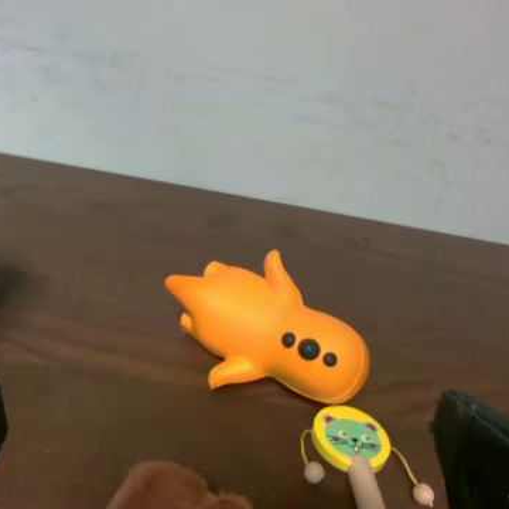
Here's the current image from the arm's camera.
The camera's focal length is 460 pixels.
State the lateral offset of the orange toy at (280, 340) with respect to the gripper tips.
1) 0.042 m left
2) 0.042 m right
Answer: 2
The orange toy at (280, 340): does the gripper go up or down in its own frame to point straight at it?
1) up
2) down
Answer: 2
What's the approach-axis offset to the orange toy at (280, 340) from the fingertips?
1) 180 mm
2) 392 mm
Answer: 1
